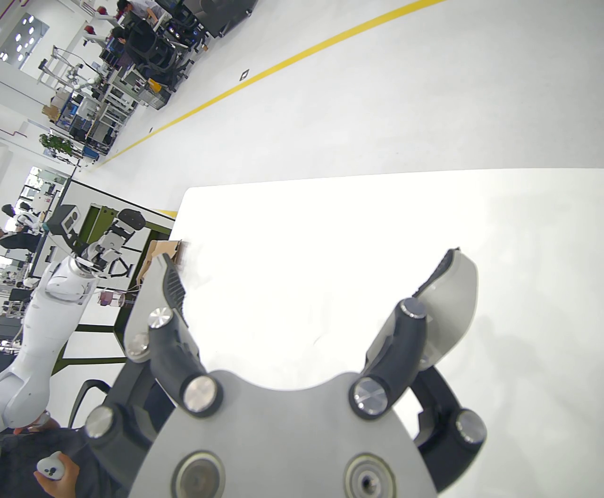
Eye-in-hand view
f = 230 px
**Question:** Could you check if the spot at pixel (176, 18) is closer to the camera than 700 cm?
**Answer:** Yes.

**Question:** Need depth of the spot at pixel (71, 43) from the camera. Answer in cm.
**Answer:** 379.5 cm.

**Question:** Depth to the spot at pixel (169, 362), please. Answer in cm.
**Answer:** 6.6 cm.

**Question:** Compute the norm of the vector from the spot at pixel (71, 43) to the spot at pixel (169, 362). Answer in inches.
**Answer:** 270.3 in.

